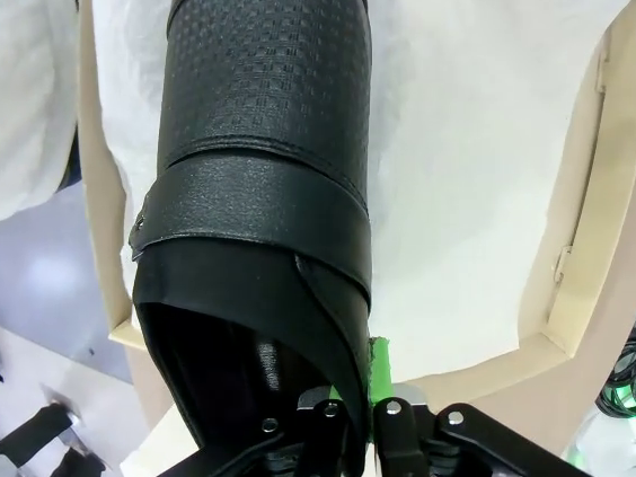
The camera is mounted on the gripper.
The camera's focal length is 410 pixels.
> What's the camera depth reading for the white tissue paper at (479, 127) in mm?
225 millimeters
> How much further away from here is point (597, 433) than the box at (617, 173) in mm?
234 millimeters
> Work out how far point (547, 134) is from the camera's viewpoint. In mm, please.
245 millimeters
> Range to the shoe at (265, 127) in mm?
100 millimeters
